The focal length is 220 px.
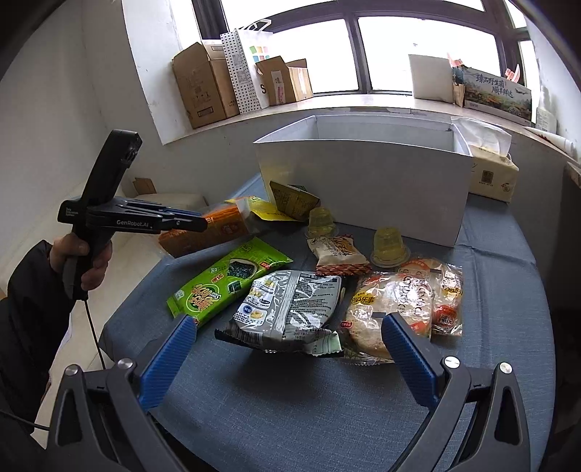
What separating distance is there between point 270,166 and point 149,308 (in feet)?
0.868

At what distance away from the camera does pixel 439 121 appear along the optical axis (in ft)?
1.090

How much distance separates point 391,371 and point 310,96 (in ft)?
3.465

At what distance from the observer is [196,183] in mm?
837

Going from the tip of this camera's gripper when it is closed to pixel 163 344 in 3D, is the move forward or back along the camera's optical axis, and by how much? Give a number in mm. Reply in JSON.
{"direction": "back", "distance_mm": 50}

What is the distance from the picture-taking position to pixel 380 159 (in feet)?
0.695

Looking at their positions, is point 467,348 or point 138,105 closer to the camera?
point 467,348

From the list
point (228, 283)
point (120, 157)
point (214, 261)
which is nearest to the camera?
point (120, 157)

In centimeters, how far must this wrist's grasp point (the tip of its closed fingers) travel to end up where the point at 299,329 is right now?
3.5

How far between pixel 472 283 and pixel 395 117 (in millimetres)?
311

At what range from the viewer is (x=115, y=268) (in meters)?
0.844

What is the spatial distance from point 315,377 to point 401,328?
0.104 metres

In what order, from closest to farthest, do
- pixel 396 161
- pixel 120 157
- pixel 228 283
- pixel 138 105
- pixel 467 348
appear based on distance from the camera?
pixel 467 348 → pixel 120 157 → pixel 396 161 → pixel 228 283 → pixel 138 105

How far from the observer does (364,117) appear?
352 millimetres

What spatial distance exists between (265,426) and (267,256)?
18.2 centimetres

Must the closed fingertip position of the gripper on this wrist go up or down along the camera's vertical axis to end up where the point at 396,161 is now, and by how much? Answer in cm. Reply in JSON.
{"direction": "up", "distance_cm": 13.1}

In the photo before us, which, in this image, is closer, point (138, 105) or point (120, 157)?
point (120, 157)

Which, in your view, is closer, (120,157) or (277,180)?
(120,157)

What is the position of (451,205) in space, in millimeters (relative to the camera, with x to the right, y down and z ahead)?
(182, -50, 193)

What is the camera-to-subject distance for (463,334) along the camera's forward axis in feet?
0.477

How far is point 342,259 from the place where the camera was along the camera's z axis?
0.217 m

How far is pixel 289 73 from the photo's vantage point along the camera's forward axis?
0.657 meters

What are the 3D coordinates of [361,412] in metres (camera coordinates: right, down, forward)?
(0.057, 0.123, 0.130)

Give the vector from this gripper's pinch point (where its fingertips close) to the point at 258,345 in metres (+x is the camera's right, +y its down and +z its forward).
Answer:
(-0.023, 0.035, 0.028)

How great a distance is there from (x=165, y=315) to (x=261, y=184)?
33.2 cm

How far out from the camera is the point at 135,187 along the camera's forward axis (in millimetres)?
1104

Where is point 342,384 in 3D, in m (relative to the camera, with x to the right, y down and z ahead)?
(0.045, 0.107, 0.152)
